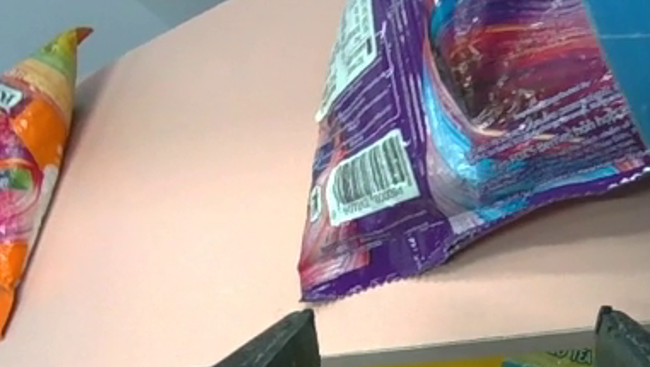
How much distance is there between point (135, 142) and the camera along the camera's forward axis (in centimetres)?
38.3

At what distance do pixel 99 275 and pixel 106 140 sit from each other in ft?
0.315

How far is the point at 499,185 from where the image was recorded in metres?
0.176

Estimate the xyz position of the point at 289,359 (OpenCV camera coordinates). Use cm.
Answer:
(-0.6, 3.0, 12.6)

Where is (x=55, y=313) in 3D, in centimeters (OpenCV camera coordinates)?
(-11.6, 5.8, 34.9)

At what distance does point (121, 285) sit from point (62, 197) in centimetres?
10.9

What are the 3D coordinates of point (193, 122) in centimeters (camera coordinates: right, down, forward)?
(-5.7, -2.7, 35.1)

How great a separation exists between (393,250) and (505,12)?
7.2 cm

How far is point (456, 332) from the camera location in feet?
0.607

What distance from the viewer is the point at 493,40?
0.177 m

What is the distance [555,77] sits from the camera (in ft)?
0.542

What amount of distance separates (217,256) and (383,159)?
105 millimetres

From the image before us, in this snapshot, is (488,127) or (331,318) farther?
(331,318)

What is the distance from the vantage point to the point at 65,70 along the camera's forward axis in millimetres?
431

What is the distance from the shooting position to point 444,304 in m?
0.192

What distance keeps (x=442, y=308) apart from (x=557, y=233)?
0.120ft

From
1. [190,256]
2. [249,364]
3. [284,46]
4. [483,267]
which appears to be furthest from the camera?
[284,46]

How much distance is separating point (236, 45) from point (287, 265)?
0.148 metres

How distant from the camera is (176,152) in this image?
34.7 centimetres

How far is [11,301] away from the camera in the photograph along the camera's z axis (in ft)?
1.237

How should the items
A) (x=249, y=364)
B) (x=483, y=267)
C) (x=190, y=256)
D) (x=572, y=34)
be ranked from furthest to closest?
(x=190, y=256) → (x=483, y=267) → (x=572, y=34) → (x=249, y=364)

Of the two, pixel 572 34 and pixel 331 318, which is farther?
pixel 331 318
